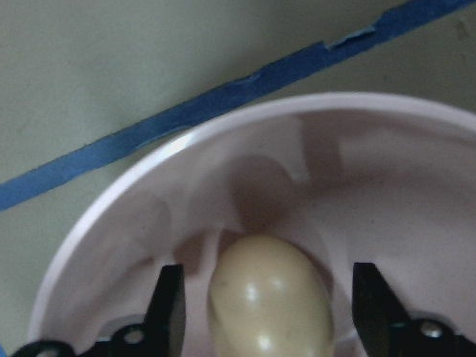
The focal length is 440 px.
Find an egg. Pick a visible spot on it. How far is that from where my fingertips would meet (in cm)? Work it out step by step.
Where the fingertips would meet: at (267, 288), depth ≈ 16.0 cm
Egg: at (267, 297), depth ≈ 14.0 cm
Forward = object depth − fingertip depth = 14.0 − 16.0 = -2.0 cm
Right of the fingertips ≈ -0.2 cm
Down from the fingertips ≈ -0.5 cm
Straight-line distance = √(forward² + right² + down²) = √((-2.0)² + (-0.2)² + (-0.5)²) = 2.1 cm
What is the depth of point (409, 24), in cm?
15.9
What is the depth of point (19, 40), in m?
0.160
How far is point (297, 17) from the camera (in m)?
0.158
